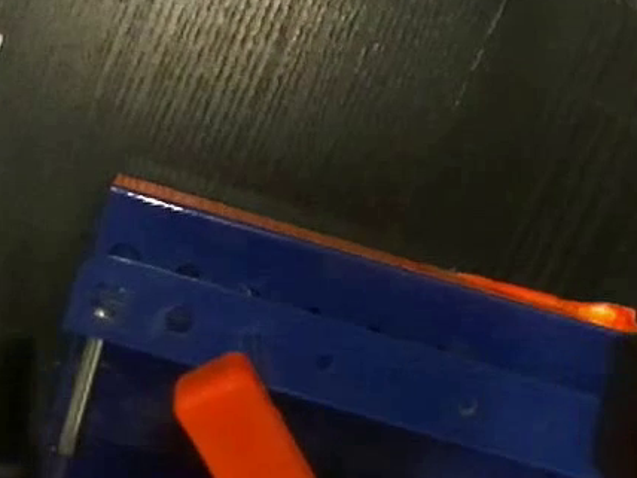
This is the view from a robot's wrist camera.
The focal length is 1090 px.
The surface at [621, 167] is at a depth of 0.428 metres.
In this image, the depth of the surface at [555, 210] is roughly 0.426 metres.
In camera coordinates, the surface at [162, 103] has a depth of 0.409 metres.
